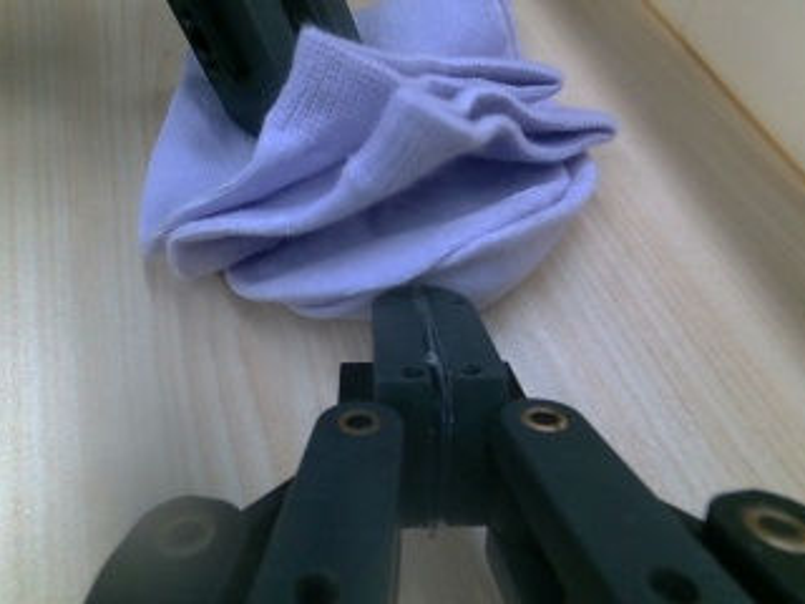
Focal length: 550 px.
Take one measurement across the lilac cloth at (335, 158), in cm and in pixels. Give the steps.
True size ≈ 8.6 cm
Opposite edges: (152, 158), (587, 158)
Size in the image = 587 - 152 = 435 px
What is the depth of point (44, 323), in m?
0.12
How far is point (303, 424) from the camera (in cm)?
11.0
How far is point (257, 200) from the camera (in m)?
0.10
